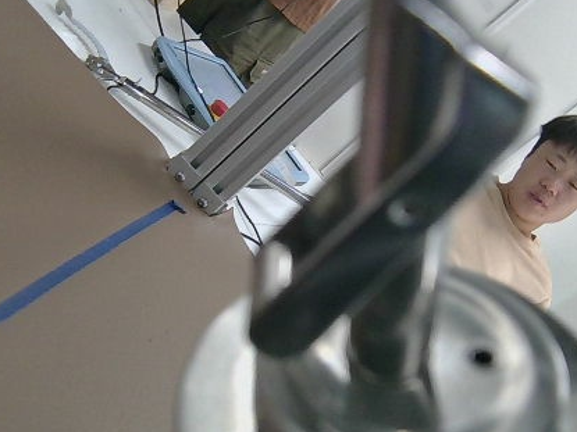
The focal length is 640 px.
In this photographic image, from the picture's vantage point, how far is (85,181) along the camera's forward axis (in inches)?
20.46

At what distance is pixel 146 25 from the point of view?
1142 millimetres

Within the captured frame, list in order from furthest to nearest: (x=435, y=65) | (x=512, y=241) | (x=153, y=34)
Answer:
1. (x=512, y=241)
2. (x=153, y=34)
3. (x=435, y=65)

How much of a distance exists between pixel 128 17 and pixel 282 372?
3.509 feet

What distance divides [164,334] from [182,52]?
0.745 metres

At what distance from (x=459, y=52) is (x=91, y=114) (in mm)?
542

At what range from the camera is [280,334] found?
0.122 meters

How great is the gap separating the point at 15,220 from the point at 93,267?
0.061m

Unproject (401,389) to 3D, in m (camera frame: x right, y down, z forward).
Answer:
(0.023, 0.035, 0.128)

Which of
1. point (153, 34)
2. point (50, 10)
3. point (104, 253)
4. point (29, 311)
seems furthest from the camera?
point (153, 34)

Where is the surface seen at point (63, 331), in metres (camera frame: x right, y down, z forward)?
(-0.140, 0.072, 0.398)

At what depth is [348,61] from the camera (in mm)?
551

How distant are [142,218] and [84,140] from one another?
86 millimetres

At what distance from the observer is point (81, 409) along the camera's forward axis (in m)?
0.369

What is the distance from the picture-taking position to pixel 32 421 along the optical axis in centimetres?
34.1

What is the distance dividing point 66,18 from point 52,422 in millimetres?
705

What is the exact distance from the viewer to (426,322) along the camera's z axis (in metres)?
0.124

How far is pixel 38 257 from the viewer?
0.424 metres

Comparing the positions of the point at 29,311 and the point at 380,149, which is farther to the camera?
the point at 29,311

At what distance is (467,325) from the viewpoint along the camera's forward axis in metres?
0.141

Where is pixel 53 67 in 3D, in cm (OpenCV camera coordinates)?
(-21.5, -13.6, 60.0)

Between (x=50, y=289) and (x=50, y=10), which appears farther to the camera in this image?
(x=50, y=10)

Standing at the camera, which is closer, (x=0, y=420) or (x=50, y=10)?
(x=0, y=420)
